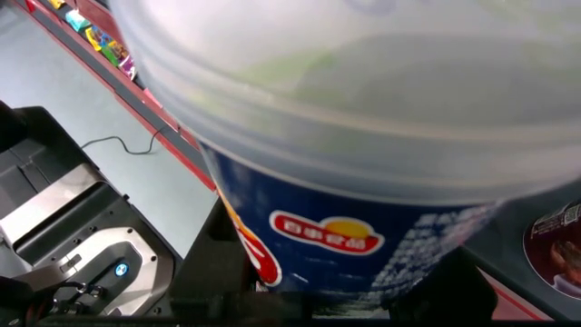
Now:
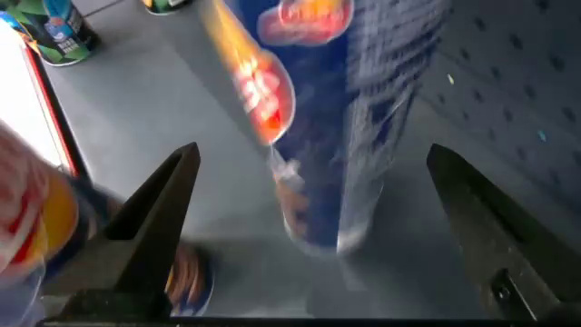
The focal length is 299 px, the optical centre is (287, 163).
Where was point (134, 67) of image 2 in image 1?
out of view
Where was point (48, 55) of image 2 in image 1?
out of view
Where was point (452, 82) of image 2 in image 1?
out of view
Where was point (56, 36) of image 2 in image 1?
out of view
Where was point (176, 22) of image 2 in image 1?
out of view
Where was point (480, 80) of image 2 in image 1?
out of view
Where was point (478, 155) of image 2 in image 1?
out of view
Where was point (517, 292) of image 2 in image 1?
on the gripper
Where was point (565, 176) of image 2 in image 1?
out of view
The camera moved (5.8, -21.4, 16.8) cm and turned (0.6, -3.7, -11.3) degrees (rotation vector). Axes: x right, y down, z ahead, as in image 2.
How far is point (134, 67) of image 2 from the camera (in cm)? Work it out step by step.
Same point in image 1: out of view, so can't triangulate
Depth by eye ≈ 33.4 cm
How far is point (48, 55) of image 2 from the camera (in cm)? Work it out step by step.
Same point in image 1: out of view, so can't triangulate
Depth by eye ≈ 33.0 cm
